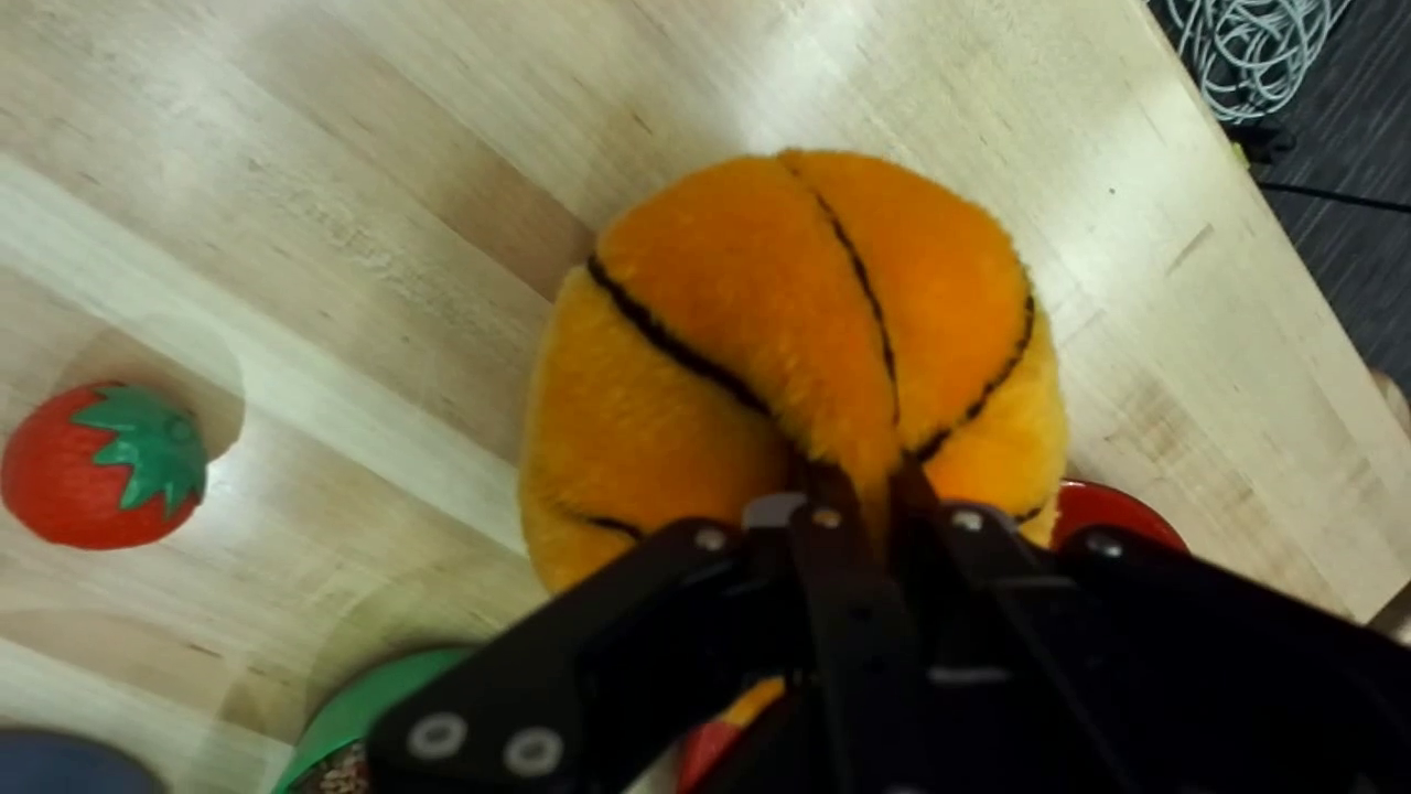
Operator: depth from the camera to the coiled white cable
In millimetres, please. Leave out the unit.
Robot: 1310
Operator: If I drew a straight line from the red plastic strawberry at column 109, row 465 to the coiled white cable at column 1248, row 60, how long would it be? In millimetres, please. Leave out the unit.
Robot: 1611
